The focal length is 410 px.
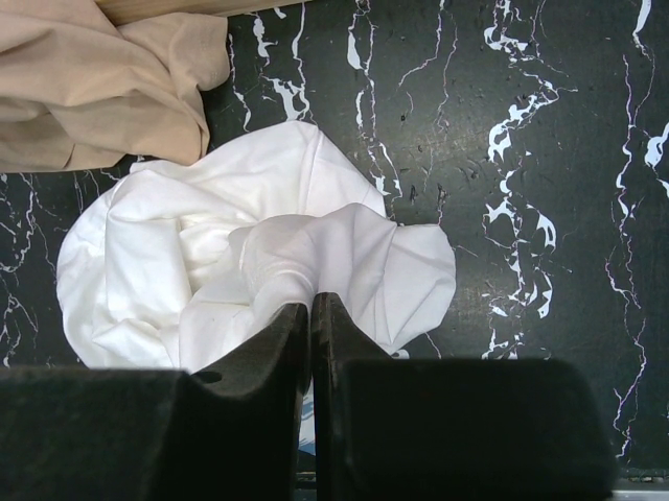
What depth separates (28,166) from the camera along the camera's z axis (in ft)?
1.093

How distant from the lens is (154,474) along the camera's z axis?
0.032 m

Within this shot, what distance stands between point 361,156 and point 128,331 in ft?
0.667

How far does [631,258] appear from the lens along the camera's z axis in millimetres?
299

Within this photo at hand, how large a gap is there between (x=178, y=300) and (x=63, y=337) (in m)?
0.174

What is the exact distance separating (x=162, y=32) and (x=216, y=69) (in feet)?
0.141

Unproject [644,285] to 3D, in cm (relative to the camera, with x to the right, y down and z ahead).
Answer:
(22.8, 2.3, 30.0)

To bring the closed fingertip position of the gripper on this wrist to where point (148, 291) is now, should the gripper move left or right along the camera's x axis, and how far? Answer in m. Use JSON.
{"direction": "left", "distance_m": 0.117}

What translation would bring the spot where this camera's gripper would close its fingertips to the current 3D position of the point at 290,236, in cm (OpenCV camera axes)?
(-1.2, -2.5, 3.4)

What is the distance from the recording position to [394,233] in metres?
0.275

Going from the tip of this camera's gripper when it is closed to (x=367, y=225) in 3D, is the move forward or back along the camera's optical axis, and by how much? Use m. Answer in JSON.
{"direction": "forward", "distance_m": 0.107}

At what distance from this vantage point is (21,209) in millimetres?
356

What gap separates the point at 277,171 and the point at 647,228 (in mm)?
273

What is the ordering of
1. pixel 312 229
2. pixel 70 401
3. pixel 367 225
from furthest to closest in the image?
pixel 367 225
pixel 312 229
pixel 70 401

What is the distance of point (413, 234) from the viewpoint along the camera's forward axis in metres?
0.294

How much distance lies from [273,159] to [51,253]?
0.721ft

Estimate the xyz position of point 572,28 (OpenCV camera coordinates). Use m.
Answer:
(0.165, -0.157, 0.283)

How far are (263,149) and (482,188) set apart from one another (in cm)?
16.6

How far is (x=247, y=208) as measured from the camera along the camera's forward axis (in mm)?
307

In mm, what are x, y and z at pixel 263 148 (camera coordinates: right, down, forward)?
(-54, -80, 312)

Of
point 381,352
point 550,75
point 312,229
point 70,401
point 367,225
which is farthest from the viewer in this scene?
point 550,75

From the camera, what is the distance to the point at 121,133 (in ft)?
1.022

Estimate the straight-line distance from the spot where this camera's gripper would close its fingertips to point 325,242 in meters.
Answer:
0.050

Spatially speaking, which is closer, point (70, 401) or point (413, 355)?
point (70, 401)

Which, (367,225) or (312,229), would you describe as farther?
(367,225)

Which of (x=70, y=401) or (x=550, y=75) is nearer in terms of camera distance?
(x=70, y=401)

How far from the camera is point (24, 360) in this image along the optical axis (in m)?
0.376
